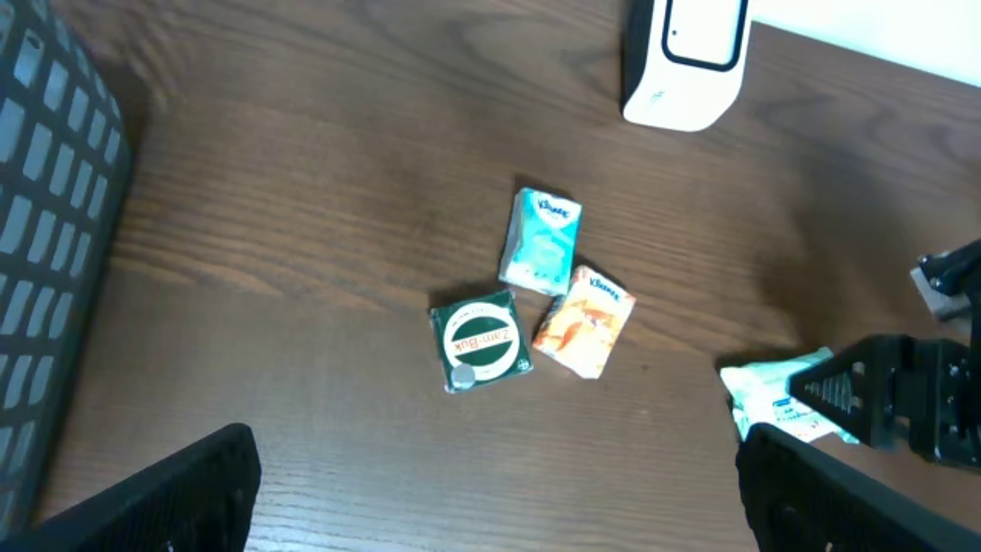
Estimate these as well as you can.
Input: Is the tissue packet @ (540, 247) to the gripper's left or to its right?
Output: Right.
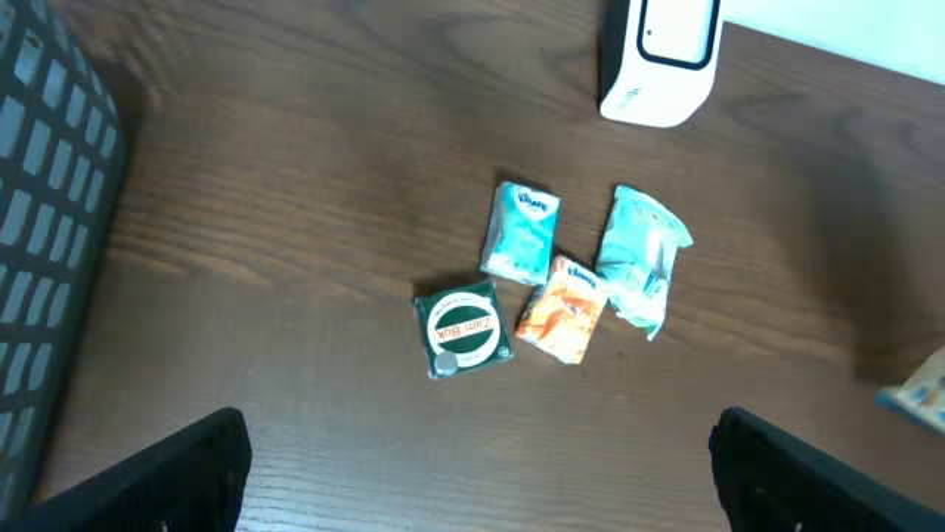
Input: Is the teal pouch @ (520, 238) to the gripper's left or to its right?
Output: Right.
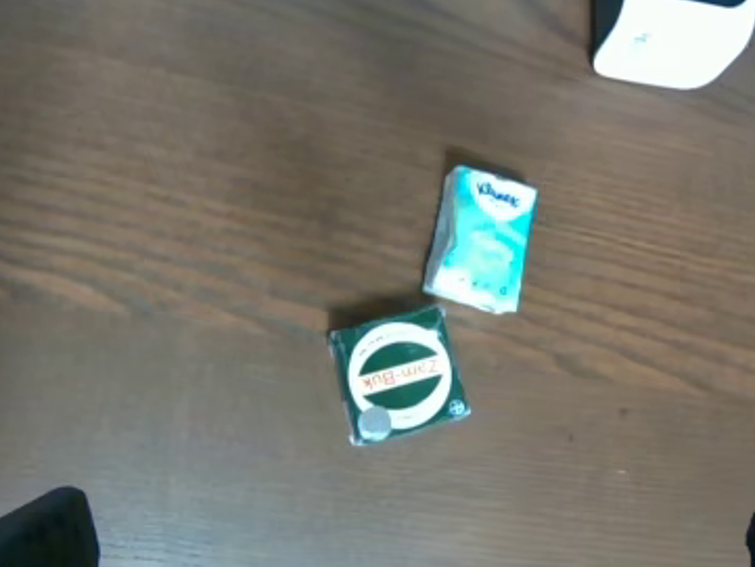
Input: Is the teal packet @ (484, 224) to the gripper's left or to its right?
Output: Right.
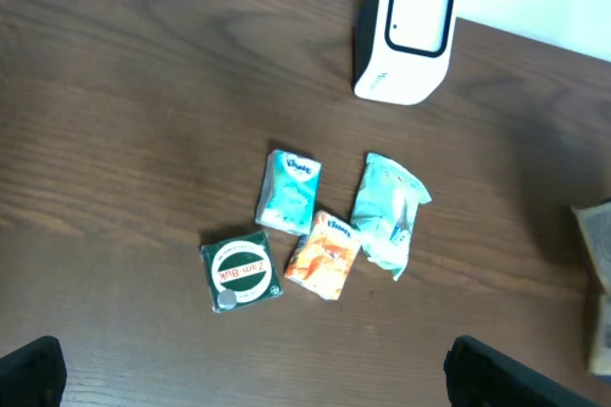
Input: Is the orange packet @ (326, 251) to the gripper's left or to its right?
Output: Right.
